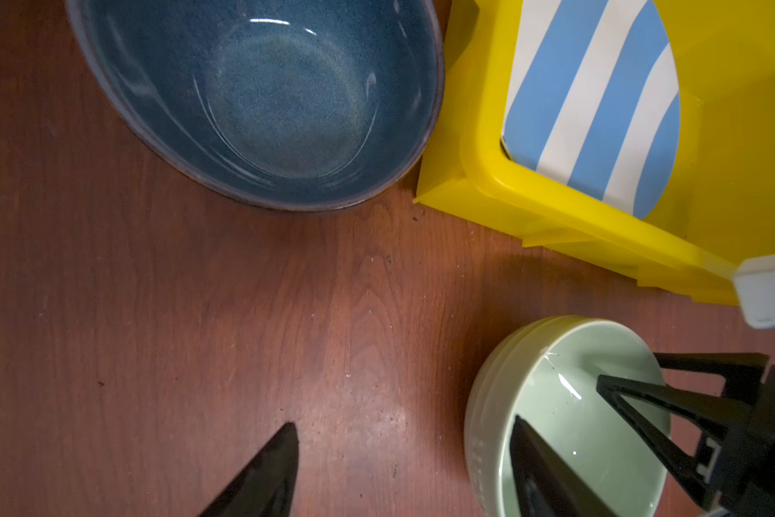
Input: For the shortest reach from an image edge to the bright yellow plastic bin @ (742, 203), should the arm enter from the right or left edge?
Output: right
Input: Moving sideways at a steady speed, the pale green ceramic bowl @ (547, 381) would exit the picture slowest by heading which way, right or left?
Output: left
